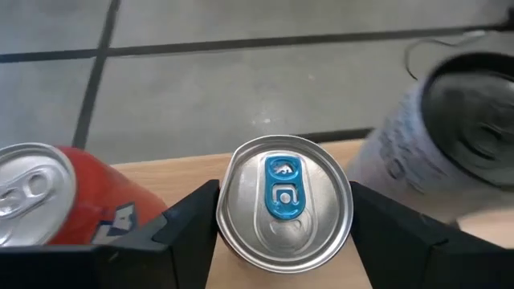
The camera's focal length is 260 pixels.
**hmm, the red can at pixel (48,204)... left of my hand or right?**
left

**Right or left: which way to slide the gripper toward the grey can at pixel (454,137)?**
right

